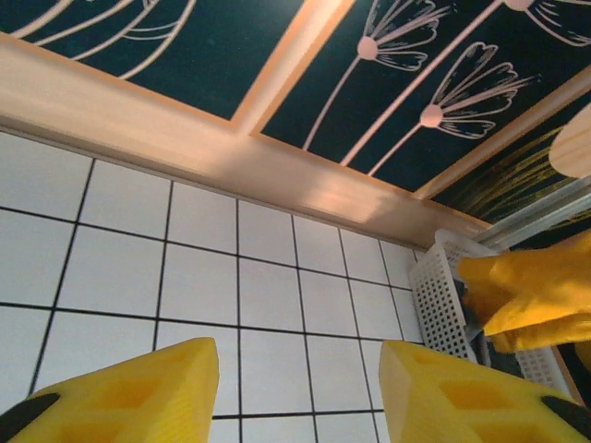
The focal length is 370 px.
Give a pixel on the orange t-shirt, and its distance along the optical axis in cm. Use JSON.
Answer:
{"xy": [536, 291], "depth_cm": 47.4}

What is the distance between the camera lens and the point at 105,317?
14.81 inches

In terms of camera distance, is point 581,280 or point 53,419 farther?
point 581,280

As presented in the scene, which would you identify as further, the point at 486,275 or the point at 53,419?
the point at 486,275

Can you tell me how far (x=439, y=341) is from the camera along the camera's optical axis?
584 millimetres

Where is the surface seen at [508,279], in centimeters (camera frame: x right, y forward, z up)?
(30.2, 51.0, -7.8)

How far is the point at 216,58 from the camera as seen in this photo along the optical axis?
0.394 meters

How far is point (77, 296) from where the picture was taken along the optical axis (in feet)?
1.217

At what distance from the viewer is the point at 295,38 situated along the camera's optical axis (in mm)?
383

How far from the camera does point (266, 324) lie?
477 millimetres

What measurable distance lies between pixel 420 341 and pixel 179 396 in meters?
0.632

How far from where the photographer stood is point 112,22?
35.2cm

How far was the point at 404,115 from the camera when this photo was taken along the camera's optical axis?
0.489m

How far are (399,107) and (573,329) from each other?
0.373 metres

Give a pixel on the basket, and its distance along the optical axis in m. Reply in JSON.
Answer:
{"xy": [442, 297], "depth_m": 0.594}

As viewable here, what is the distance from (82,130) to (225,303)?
0.906ft

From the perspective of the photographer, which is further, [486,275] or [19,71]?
[486,275]

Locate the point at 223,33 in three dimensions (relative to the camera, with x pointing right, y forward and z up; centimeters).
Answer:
(-7.3, 37.2, 19.5)

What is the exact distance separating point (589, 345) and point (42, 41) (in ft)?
2.953
